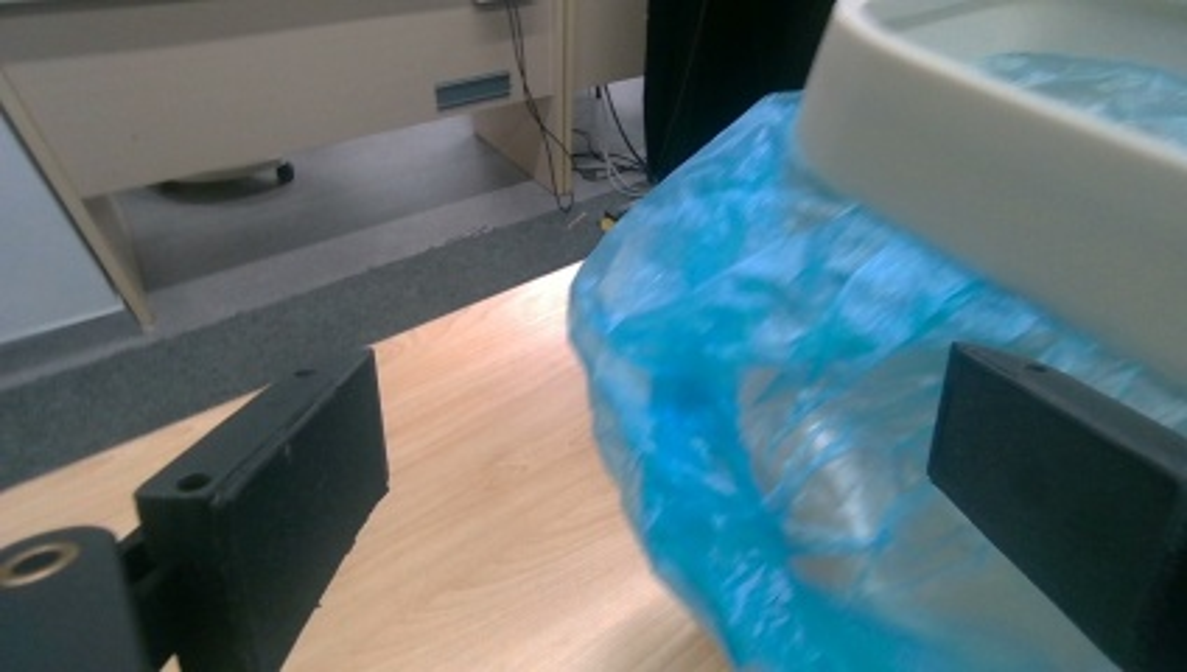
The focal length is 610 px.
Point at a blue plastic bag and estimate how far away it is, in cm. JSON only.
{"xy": [768, 315], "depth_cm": 13.9}
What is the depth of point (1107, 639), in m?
0.070
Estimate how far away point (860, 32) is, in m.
0.129
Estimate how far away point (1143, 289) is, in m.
0.104
